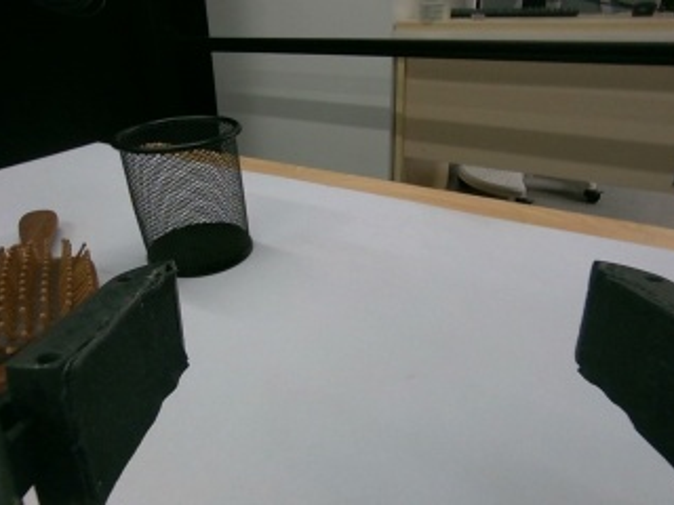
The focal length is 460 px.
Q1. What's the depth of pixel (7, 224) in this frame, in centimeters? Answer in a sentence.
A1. From the lens, pixel (7, 224) is about 42.9 cm away.

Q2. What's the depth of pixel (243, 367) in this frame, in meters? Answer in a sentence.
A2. From the viewpoint of this photo, pixel (243, 367) is 0.248 m away.

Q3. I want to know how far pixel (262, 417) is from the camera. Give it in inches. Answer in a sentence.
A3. The distance from the camera to pixel (262, 417) is 8.6 in.

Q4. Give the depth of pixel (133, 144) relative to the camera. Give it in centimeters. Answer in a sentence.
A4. The z-distance from the camera to pixel (133, 144) is 33.0 cm.

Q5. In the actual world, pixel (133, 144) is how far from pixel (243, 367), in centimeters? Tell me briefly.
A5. Straight-line distance, pixel (133, 144) to pixel (243, 367): 18.9 cm.

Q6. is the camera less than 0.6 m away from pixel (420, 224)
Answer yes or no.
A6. yes

